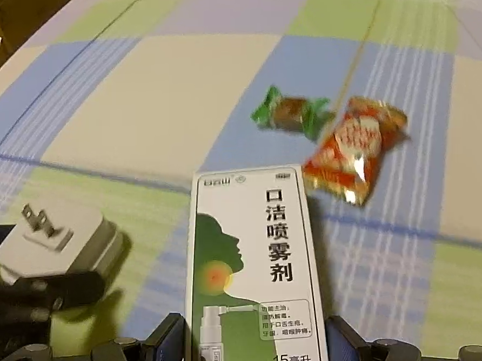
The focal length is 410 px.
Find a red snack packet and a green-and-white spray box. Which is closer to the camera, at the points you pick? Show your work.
Red snack packet: at (343, 167), depth ≈ 21.6 cm
Green-and-white spray box: at (256, 347), depth ≈ 13.1 cm
Depths: 13.1 < 21.6
Closer: green-and-white spray box
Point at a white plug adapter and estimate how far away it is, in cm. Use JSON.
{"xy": [59, 235], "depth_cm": 19.1}
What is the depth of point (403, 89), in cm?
25.6
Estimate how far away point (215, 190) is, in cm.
16.9
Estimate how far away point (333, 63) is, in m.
0.28
